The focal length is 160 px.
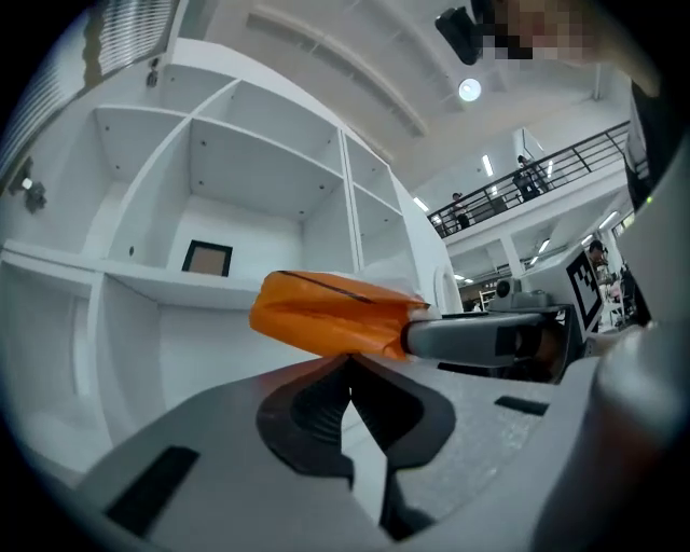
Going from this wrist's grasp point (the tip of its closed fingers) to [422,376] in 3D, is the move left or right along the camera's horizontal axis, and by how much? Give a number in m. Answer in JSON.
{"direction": "right", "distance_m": 0.030}

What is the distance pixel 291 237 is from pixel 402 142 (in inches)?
174.51

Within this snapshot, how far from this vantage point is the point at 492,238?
2.668 metres

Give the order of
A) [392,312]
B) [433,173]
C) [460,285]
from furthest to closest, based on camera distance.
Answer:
[460,285] → [433,173] → [392,312]

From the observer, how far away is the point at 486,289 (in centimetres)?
570.1

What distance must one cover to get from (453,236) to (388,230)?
11.582 feet

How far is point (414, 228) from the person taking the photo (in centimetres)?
134.3

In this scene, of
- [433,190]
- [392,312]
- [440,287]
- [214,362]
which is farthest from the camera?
[433,190]

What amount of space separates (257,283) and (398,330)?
18.4 centimetres

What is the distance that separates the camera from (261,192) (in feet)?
1.333

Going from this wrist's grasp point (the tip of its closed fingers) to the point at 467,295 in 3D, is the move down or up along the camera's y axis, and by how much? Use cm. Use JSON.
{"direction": "down", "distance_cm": 92.6}

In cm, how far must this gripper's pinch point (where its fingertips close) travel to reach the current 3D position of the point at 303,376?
4.7

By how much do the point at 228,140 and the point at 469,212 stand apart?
4539mm

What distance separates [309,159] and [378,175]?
1.573ft

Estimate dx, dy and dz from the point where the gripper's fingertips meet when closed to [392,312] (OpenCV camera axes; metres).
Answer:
(0.030, -0.023, 0.018)

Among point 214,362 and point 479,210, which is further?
point 479,210

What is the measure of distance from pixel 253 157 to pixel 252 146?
0.032 m

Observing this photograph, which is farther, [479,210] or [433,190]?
[433,190]

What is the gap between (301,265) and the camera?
524 millimetres

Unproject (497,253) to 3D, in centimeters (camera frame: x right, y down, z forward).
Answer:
(410.9, -55.7, 347.0)

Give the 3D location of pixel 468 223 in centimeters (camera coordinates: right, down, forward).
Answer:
(288.5, -120.0, 323.2)

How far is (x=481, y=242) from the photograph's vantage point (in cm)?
283.6

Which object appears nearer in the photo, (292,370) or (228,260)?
(292,370)

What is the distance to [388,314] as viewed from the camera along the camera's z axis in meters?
0.127

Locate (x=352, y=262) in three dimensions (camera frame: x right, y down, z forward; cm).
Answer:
(1.2, -2.5, 33.7)

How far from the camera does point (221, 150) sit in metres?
0.258

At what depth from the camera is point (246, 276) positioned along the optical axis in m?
0.404
